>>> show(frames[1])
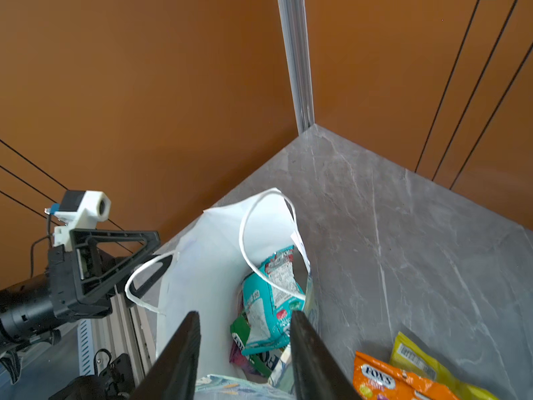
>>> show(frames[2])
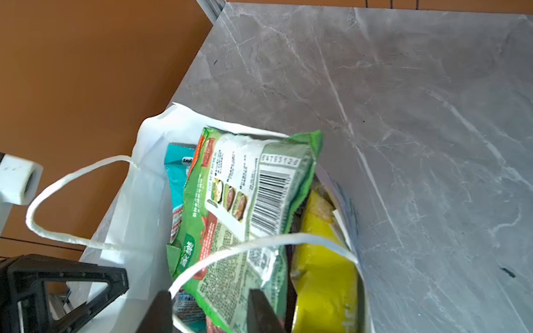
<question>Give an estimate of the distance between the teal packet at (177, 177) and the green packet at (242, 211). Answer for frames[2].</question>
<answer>102 mm</answer>
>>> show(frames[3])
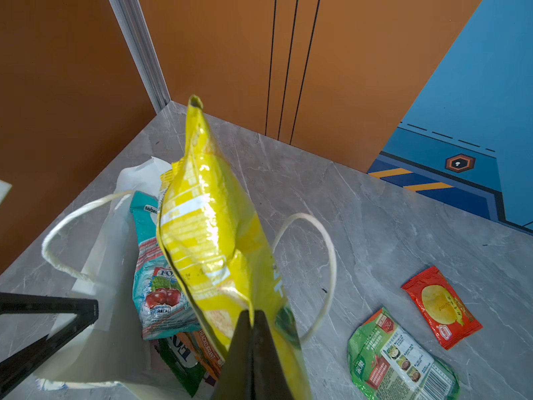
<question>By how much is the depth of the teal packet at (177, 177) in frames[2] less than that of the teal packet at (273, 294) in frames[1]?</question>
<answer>127 mm</answer>
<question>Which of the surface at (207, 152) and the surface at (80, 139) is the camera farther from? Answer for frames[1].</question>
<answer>the surface at (207, 152)</answer>
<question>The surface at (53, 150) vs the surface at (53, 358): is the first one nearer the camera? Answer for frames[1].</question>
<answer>yes</answer>
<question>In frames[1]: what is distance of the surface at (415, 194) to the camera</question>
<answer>543 mm</answer>
